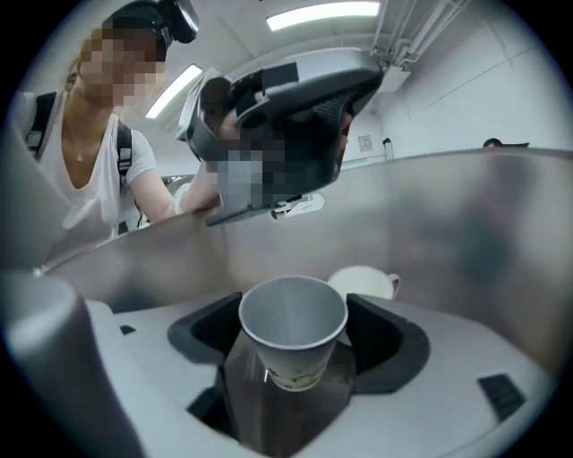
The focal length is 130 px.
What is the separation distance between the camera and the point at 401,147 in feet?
8.947

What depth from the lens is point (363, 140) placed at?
12.205 feet

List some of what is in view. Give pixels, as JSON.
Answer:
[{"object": "printed band", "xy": [299, 376]}, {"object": "handle", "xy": [397, 281]}]

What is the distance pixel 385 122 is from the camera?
3.010 metres
